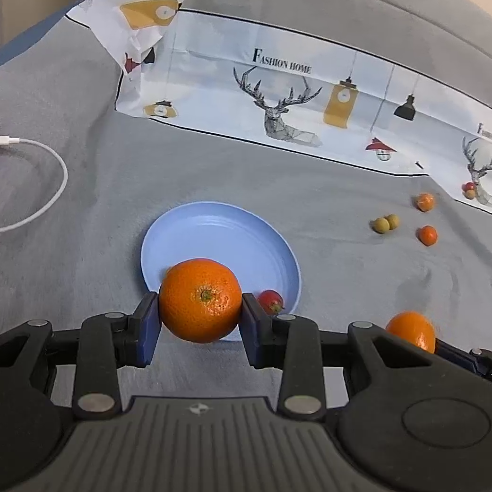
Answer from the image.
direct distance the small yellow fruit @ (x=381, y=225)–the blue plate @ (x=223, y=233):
28.0 cm
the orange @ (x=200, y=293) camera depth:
12.9 cm
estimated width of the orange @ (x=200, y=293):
3.2 cm
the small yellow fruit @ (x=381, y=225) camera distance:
53.4 cm
